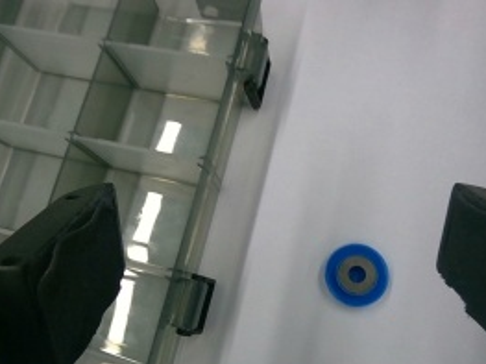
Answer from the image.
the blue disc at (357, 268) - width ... 2.9 centimeters
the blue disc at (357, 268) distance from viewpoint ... 19.1 centimeters
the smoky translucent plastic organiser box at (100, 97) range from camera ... 19.8 centimeters
